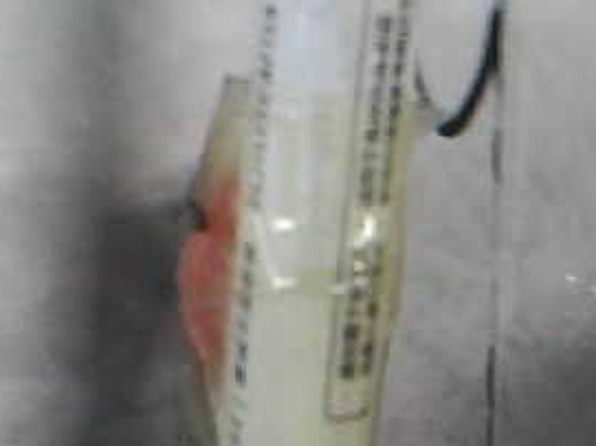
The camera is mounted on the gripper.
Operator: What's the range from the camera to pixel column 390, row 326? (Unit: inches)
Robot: around 4.1 in
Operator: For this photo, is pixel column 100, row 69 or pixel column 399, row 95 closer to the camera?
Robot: pixel column 399, row 95
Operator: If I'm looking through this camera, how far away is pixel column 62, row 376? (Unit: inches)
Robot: around 4.7 in
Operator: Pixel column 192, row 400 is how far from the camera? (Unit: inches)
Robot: around 4.7 in
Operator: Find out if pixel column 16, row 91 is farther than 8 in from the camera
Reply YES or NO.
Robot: NO
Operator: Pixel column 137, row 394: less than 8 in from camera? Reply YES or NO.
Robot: YES
